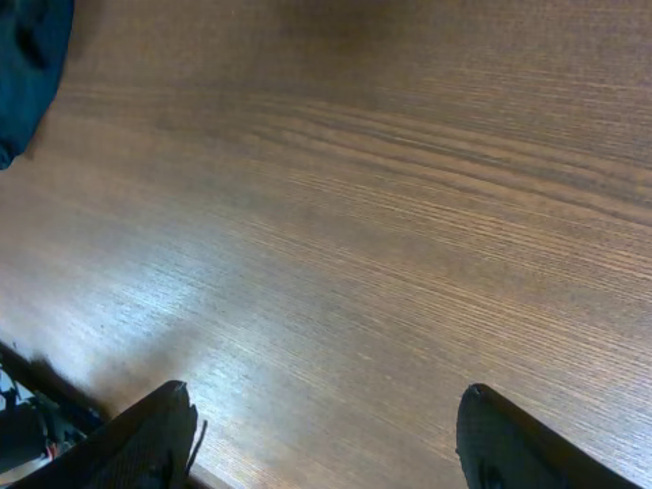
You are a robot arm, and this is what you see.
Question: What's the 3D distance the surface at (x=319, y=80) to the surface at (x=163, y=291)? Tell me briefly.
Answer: I get 242 mm.

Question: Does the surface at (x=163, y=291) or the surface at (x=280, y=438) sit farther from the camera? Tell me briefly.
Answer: Looks like the surface at (x=163, y=291).

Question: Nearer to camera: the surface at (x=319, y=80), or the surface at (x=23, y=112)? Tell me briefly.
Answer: the surface at (x=319, y=80)

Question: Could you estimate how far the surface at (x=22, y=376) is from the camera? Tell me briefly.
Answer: I'd estimate 518 mm.

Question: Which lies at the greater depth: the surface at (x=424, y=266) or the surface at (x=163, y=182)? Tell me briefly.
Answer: The surface at (x=163, y=182) is the more distant one.

